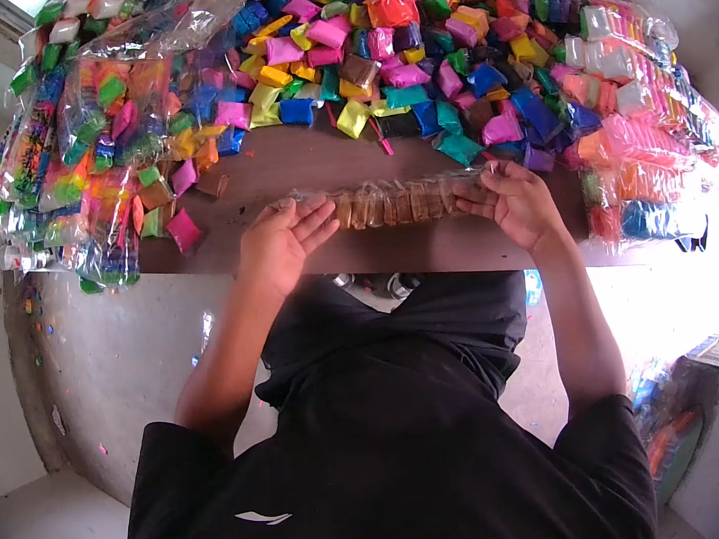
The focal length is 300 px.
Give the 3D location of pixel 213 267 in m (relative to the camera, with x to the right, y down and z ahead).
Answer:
(-0.249, -0.002, 0.470)

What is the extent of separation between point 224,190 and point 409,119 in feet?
1.060

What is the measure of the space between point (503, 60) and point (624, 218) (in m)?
0.316

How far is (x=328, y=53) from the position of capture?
0.380 m

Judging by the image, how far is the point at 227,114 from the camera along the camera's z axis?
0.425m

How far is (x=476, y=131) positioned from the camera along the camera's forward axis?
0.415 metres

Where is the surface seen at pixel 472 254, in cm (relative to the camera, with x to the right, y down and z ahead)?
(17.2, -2.3, 43.9)

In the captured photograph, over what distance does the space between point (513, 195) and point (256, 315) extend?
1.105 feet

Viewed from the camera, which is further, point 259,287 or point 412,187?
point 412,187

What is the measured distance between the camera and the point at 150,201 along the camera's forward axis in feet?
1.484

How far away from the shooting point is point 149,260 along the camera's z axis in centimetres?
47.8

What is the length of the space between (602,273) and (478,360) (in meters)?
1.006

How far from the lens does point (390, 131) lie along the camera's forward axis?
1.399ft

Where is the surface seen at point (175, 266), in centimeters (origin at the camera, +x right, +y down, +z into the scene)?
(-33.8, -0.3, 47.9)

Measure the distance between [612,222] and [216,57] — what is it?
72.0 cm

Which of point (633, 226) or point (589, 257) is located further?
point (589, 257)

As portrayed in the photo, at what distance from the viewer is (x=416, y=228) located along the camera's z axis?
43.9 centimetres

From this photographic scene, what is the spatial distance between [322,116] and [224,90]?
190 millimetres

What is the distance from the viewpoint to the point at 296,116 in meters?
0.431

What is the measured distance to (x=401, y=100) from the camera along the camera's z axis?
39.2 centimetres

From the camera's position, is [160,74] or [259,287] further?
[160,74]
